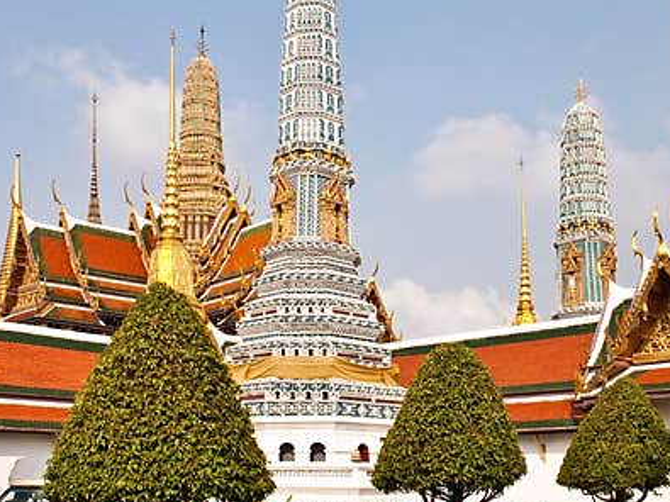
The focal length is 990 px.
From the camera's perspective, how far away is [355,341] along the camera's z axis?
30.2m

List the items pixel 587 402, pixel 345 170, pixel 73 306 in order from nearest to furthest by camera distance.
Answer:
pixel 587 402 → pixel 345 170 → pixel 73 306

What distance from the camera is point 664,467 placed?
20320mm

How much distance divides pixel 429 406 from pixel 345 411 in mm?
9342

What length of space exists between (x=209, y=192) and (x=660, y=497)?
33.7 meters

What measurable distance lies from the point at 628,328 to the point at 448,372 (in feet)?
31.2

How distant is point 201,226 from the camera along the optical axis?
52527 millimetres

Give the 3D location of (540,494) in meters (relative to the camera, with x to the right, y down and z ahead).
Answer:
(6.14, 7.27, 28.75)

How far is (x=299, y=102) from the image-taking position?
33.0 metres

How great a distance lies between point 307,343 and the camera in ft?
96.9

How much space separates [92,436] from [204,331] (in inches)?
96.0

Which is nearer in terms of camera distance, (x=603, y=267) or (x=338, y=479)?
(x=338, y=479)

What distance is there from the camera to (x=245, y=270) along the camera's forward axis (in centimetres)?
4638

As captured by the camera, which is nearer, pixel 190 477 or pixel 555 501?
pixel 190 477

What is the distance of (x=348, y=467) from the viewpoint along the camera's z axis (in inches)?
1072

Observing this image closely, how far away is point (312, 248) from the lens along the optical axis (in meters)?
31.2

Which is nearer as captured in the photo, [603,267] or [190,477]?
[190,477]

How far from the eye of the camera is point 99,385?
1480 centimetres

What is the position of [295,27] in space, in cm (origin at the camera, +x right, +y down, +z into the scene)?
(-127, -732, 3372)

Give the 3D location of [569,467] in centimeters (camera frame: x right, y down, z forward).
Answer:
(508, 468, 2087)

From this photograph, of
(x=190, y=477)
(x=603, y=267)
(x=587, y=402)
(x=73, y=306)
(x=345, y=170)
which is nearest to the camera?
(x=190, y=477)

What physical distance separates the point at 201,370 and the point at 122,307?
99.2ft

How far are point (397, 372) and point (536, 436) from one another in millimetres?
6813
